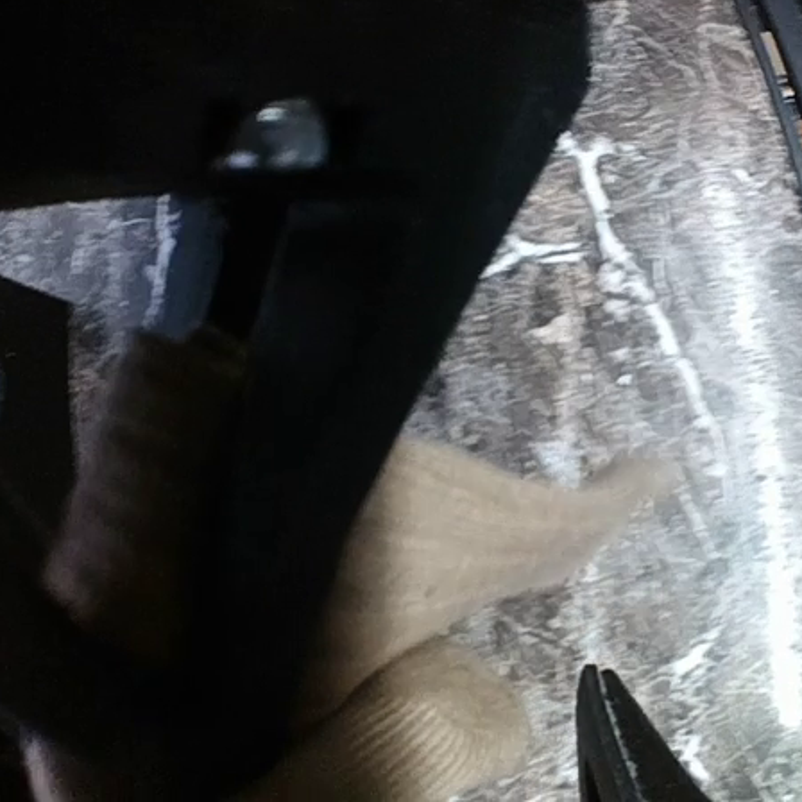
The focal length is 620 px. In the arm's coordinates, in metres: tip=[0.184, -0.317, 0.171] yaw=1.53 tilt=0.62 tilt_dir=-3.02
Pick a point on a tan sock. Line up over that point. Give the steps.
Tan sock: pixel (432, 729)
Spot straight below the gripper: (547, 575)
Error right in the picture ≈ -0.005 m
Error up in the picture ≈ 0.007 m (measured in the arm's xy plane; from this camera angle, the point appears below the landing spot)
Picture right, in the arm's axes = (cos(yaw), sin(yaw)) = (cos(1.53), sin(1.53)) = (0.041, 0.999)
Picture up, in the arm's axes = (-sin(yaw), cos(yaw)) = (-0.999, 0.041)
Move = error right × picture right + error up × picture up = -0.005 × (0.041, 0.999) + 0.007 × (-0.999, 0.041) = (-0.007, -0.005) m
Goal = tip + move = (0.184, -0.317) + (-0.007, -0.005) = (0.177, -0.322) m
Length of the move = √((-0.007)² + (-0.005)²) = 0.009 m
Lined up before moving (within 0.02 m)? 0.009 < 0.02, so yes
